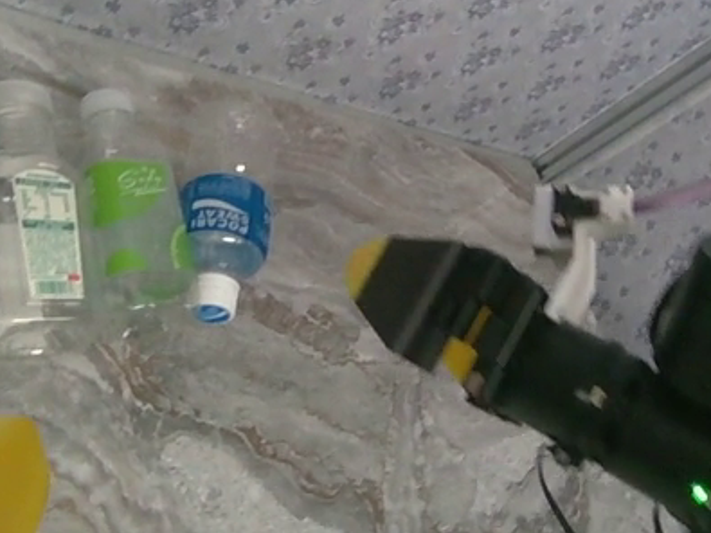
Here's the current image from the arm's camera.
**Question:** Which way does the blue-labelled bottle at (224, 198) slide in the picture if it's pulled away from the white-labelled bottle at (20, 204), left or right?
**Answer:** right

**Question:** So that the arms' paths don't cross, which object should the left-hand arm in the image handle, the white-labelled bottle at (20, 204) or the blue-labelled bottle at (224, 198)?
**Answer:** the white-labelled bottle

